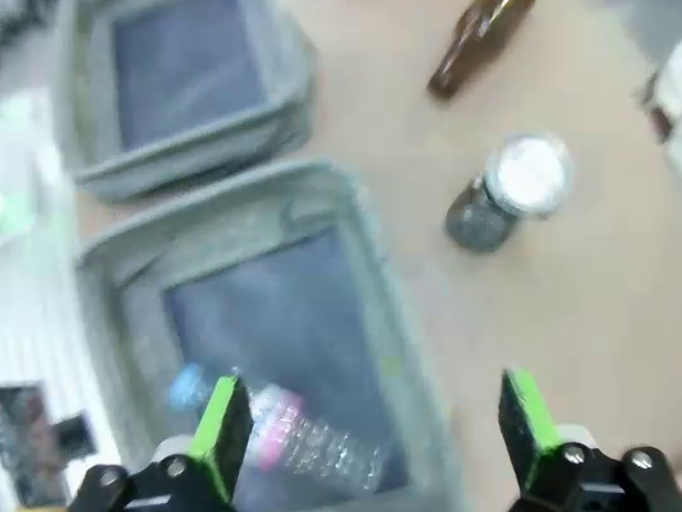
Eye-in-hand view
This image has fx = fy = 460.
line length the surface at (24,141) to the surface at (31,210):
12 cm.
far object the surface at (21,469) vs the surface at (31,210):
The surface at (31,210).
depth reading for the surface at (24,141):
59 cm.
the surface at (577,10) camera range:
44 cm.
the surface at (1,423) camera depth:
39 cm.
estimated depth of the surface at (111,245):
32 cm.
